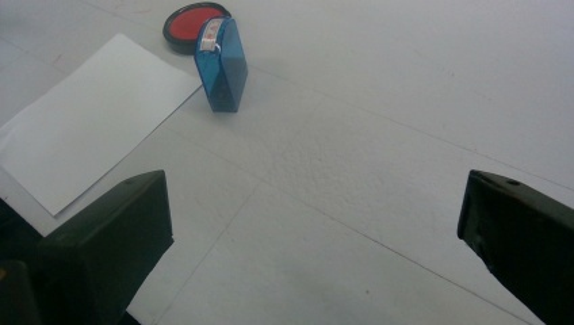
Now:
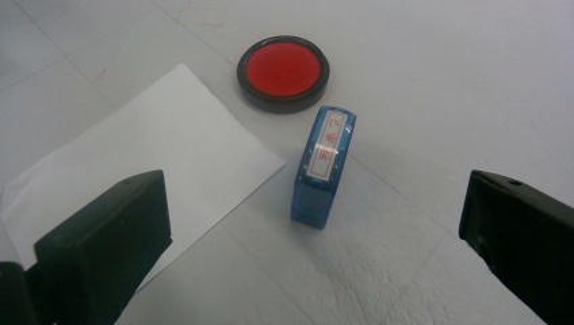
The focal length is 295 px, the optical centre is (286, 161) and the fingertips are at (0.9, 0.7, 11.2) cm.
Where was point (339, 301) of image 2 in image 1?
[251, 149]
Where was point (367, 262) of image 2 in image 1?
[270, 123]
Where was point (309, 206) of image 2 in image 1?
[215, 84]
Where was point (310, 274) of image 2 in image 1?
[230, 138]
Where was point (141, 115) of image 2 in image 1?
[91, 72]
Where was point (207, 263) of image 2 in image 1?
[153, 150]
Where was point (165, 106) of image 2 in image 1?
[110, 62]
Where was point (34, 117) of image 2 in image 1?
[7, 93]
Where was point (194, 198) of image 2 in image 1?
[139, 114]
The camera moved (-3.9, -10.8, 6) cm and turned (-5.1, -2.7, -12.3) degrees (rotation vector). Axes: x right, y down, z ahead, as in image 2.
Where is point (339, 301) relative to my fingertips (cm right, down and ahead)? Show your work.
Match in image 1: (251, 149)
Lens distortion: small
Without the rotation = (251, 149) rotated by (5.1, 2.7, 12.3) degrees = (271, 117)
Disparity in y = 117 − 301 = -184 px
Pixels from centre = 117 − 161 = -44 px
Depth = (focal length × move down − pixels from centre × move ahead) ÷ disparity = (295 × (-10.8) − (-44) × 6) ÷ (-184) = (-3186 − (-264)) ÷ (-184) = -2922 ÷ (-184) = 15.9 cm
Right of the camera = (x − centre x) × depth ÷ focal length = (339 − 286) × 15.9 ÷ 295 = 2.9 cm
Down from the camera = (y − centre y) × depth ÷ focal length = (301 − 161) × 15.9 ÷ 295 = 7.5 cm
Offset = (right, down, depth) − fingertips = (2.9, 7.5, 15.9) − (0.9, 0.7, 11.2) = (2.0, 6.8, 4.7) cm
Would the fingertips close on that exact spot? no
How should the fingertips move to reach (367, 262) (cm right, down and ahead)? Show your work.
Match in image 1: (270, 123)
Lens distortion: small
Without the rotation = (270, 123) rotated by (5.1, 2.7, 12.3) degrees = (295, 95)
Disparity in y = 95 − 262 = -167 px
Pixels from centre = 95 − 161 = -66 px
Depth = (focal length × move down − pixels from centre × move ahead) ÷ disparity = (295 × (-10.8) − (-66) × 6) ÷ (-167) = (-3186 − (-396)) ÷ (-167) = -2790 ÷ (-167) = 16.7 cm
Right of the camera = (x − centre x) × depth ÷ focal length = (367 − 286) × 16.7 ÷ 295 = 4.6 cm
Down from the camera = (y − centre y) × depth ÷ focal length = (262 − 161) × 16.7 ÷ 295 = 5.7 cm
Offset = (right, down, depth) − fingertips = (4.6, 5.7, 16.7) − (0.9, 0.7, 11.2) = (3.7, 5.0, 5.5) cm
Would the fingertips close on that exact spot? no
